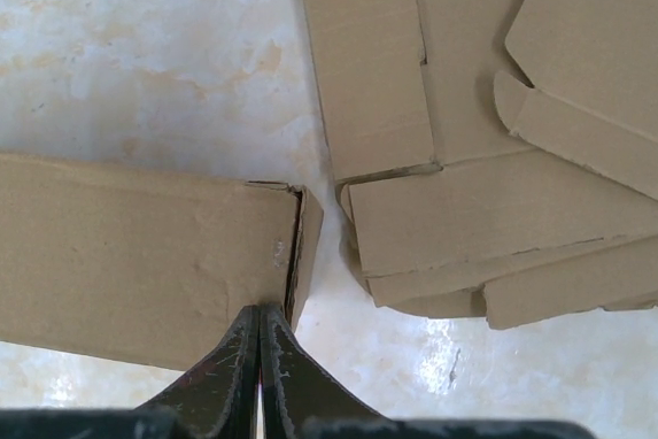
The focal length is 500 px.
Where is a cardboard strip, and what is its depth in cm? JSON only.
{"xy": [619, 274], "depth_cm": 28.6}
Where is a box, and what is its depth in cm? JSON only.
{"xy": [102, 260], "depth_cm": 15.2}
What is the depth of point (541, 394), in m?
0.315
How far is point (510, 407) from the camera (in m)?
0.318
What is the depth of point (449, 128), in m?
0.288
